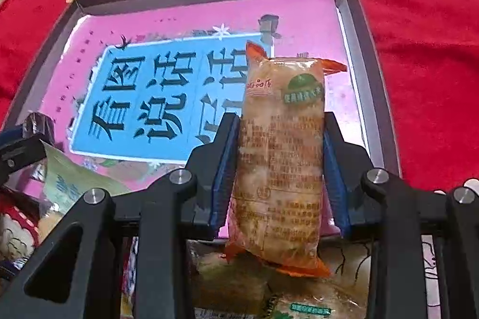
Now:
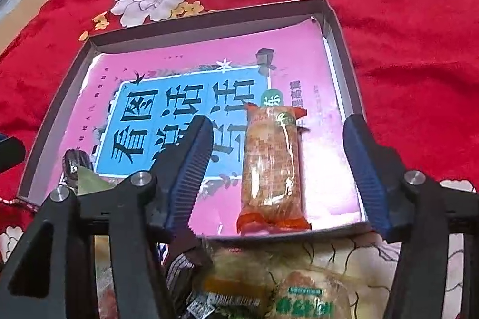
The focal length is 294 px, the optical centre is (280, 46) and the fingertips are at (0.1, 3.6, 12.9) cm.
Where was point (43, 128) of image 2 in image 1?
[18, 96]
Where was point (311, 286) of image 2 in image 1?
[318, 304]
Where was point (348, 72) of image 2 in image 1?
[367, 46]
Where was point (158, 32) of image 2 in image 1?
out of view
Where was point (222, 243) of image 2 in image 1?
[211, 247]
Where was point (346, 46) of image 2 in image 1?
[364, 16]
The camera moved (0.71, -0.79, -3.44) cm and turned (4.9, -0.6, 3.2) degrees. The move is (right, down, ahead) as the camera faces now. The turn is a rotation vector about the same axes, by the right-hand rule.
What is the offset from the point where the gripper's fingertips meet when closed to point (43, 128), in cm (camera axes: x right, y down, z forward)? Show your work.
Same point in image 1: (18, 96)
Lens distortion: too large to triangulate
Depth ≈ 21.7 cm
Right of the camera ≈ -24.2 cm
Down from the camera ≈ 8.4 cm
From the fingertips = (right, down, depth) - fingertips = (-24.2, 8.4, 21.7) - (0.1, 3.6, 12.9) = (-24.3, 4.8, 8.8) cm
Between the fingers? no
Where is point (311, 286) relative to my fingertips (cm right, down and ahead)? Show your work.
Same point in image 1: (318, 304)
Lens distortion: too large to triangulate
Depth ≈ 11.6 cm
Right of the camera ≈ 1.7 cm
Down from the camera ≈ 12.8 cm
From the fingertips = (right, down, depth) - fingertips = (1.7, 12.8, 11.6) - (0.1, 3.6, 12.9) = (1.6, 9.2, -1.3) cm
Between the fingers? no
